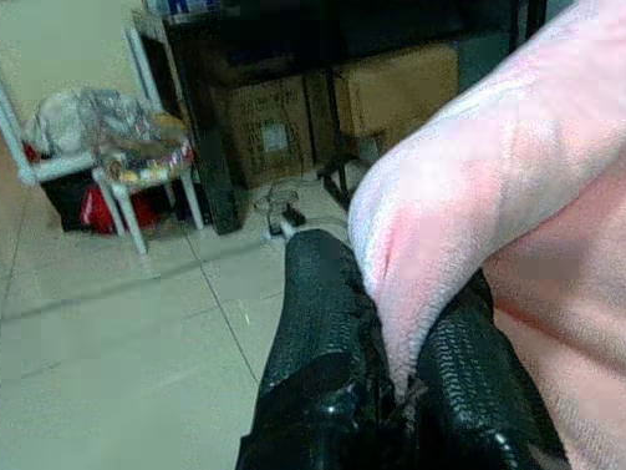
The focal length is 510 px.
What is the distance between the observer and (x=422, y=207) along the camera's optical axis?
67 mm

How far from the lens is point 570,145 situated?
0.272 ft

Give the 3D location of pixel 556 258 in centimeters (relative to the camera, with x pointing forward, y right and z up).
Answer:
(9.4, 4.7, -0.5)

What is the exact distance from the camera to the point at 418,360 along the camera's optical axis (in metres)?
0.063

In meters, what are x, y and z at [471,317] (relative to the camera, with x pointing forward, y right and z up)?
(0.064, 0.020, -0.011)

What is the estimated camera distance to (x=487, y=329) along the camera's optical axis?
6.3cm

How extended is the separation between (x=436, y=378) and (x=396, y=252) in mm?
17

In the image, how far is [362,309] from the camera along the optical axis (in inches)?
2.58

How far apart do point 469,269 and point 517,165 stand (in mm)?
20

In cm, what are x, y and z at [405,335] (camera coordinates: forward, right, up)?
(6.4, 1.2, -1.3)

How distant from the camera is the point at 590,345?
0.096 metres

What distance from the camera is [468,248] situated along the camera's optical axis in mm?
66

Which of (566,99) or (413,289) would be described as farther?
(566,99)

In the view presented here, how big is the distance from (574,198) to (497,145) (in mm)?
24

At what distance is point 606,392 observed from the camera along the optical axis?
95 mm

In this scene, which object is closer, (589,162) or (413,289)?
(413,289)

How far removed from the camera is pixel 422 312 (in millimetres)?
64

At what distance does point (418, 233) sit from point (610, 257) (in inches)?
2.02
